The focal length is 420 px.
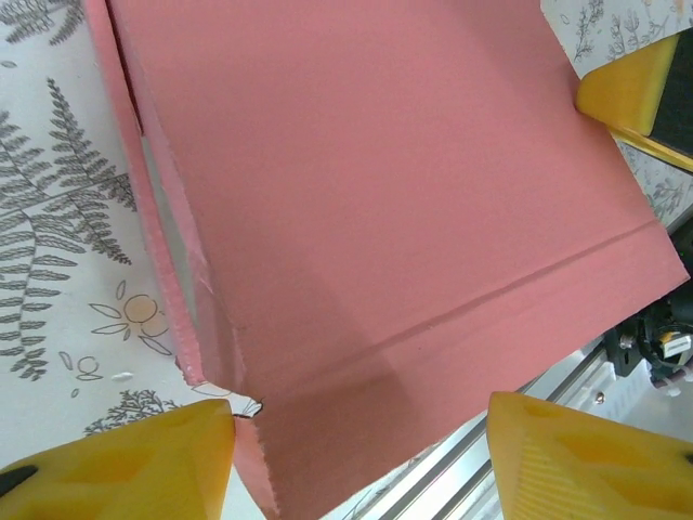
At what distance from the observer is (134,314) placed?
0.15 metres

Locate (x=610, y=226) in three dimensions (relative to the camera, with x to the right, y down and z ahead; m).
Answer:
(0.105, -0.014, 0.170)

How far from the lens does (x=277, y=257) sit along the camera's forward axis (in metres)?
0.11

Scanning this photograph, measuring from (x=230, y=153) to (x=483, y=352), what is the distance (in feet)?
0.31

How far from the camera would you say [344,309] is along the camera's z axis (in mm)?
114

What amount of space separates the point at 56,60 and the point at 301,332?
0.12 meters

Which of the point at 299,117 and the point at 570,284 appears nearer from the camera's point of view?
the point at 299,117

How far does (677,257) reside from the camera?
185 mm

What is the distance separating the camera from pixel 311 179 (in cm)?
12.0

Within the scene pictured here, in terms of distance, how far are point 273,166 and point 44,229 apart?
79 millimetres

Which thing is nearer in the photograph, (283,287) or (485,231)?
(283,287)

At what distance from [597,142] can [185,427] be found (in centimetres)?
19.2

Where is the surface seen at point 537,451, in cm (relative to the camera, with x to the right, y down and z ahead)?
(3.1, 3.1, 6.9)

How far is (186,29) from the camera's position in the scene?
11.7 cm

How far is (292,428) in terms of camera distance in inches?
4.04

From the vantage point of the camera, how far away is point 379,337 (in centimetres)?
11.7

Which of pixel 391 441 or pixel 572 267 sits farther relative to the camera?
pixel 572 267
